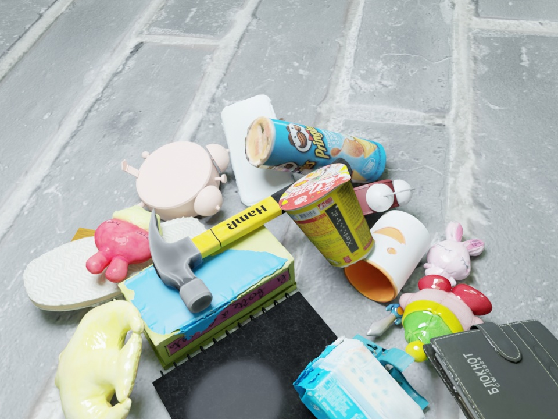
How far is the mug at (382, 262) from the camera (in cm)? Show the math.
Edge pixels: (416, 217), (362, 294)
Physical size ≈ 13.2 cm
Size in pixels = √((416 − 362)² + (294 − 217)²) = 94 px
Focal length ≈ 530 px
Depth = focal length × physical size / size in pixels = 530 × 13.2 / 94 = 74.4 cm
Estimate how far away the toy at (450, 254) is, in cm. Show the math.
Edge pixels: (457, 222), (426, 275)
Physical size ≈ 8.7 cm
Size in pixels = √((457 − 426)² + (275 − 222)²) = 61 px
Depth = focal length × physical size / size in pixels = 530 × 8.7 / 61 = 75.6 cm
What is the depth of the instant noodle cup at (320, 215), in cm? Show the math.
Edge pixels: (308, 173), (347, 266)
Physical size ≈ 13.3 cm
Size in pixels = √((347 − 308)² + (266 − 173)²) = 101 px
Depth = focal length × physical size / size in pixels = 530 × 13.3 / 101 = 69.8 cm
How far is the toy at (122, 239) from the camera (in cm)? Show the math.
Edge pixels: (118, 211), (118, 282)
Physical size ≈ 10.2 cm
Size in pixels = 282 − 211 = 71 px
Depth = focal length × physical size / size in pixels = 530 × 10.2 / 71 = 76.1 cm
